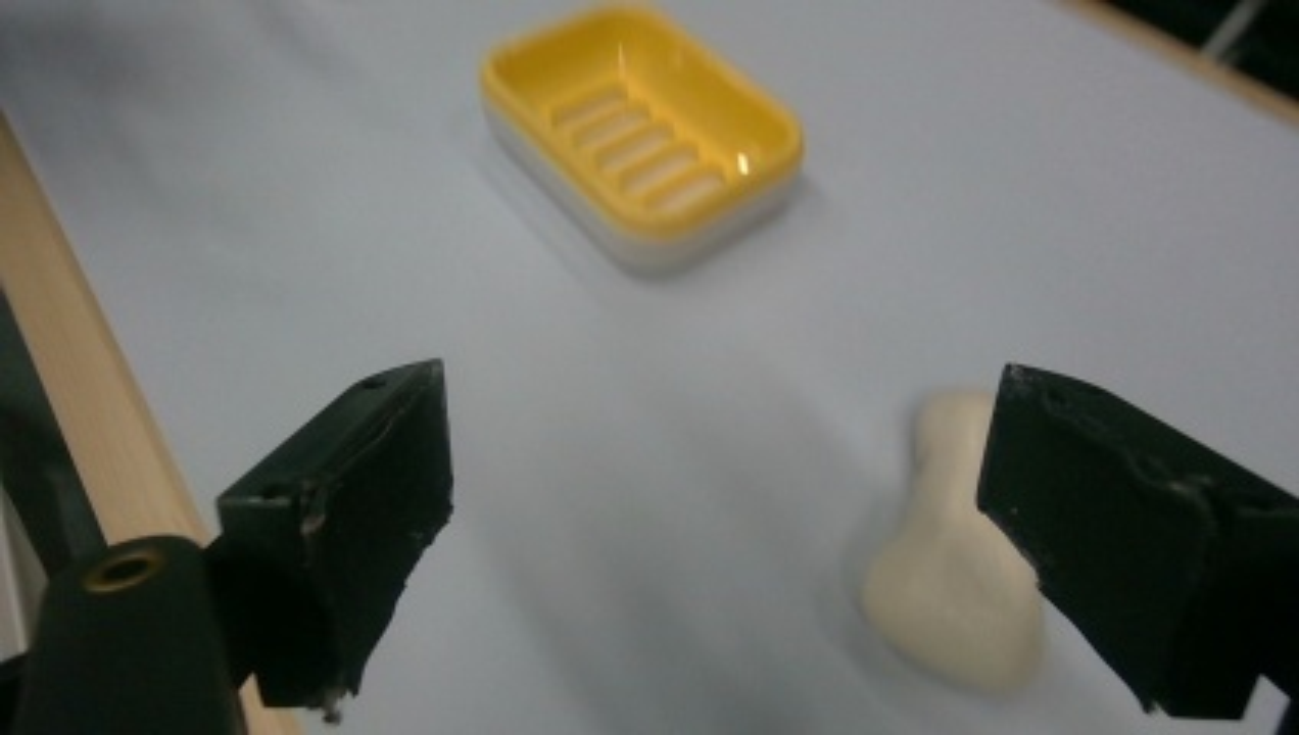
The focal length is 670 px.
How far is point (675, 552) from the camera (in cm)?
21.8
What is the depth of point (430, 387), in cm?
7.8
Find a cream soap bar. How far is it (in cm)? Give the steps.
Pixel: (942, 577)
Opposite edges: (913, 451), (973, 688)
Apparent size = √((973 − 913)² + (688 − 451)²) = 244 px
Actual size ≈ 7.4 cm
Depth = focal length × actual size ÷ apparent size = 670 × 7.4 ÷ 244 = 20.3 cm
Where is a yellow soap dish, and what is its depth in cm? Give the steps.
Pixel: (644, 130)
Opposite edges: (559, 206), (712, 52)
Apparent size = √((712 − 559)² + (206 − 52)²) = 217 px
Actual size ≈ 9.8 cm
Depth = focal length × actual size ÷ apparent size = 670 × 9.8 ÷ 217 = 30.3 cm
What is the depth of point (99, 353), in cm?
24.9
